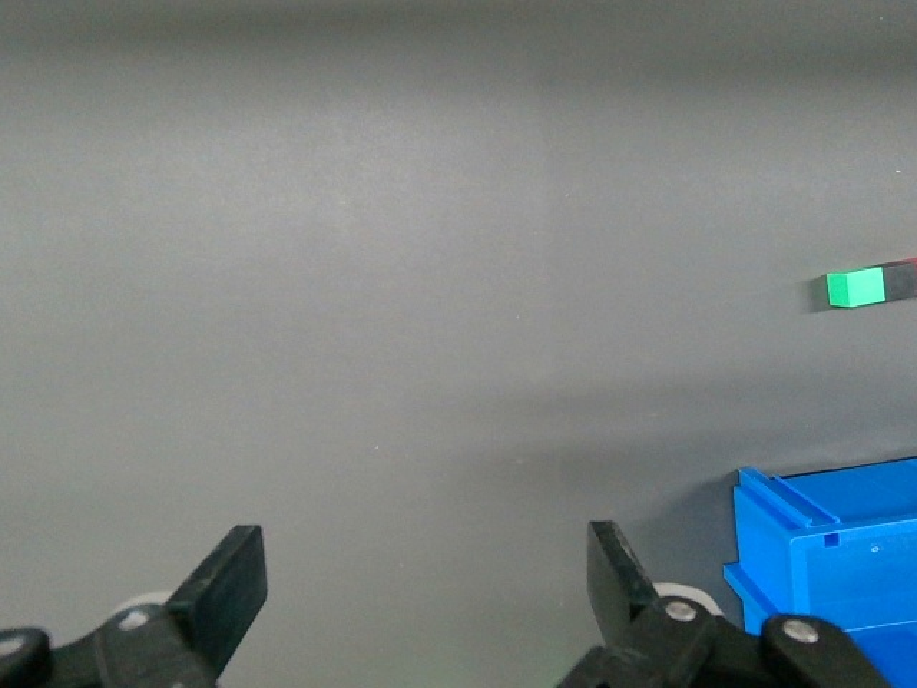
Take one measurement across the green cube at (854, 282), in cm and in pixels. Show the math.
True size ≈ 3.5 cm
Opposite edges: (853, 271), (858, 305)
Size in pixels = √((858 − 853)² + (305 − 271)²) = 34 px
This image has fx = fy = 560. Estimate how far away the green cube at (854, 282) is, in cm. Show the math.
Distance from the camera = focal length × true size ÷ size in pixels = 560 × 3.5 ÷ 34 = 57.6 cm
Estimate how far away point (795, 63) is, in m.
0.555
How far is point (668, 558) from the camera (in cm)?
63.1
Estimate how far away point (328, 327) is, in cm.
59.1
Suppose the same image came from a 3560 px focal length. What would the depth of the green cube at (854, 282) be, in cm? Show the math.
Distance from the camera = focal length × true size ÷ size in pixels = 3560 × 3.5 ÷ 34 = 366.5 cm
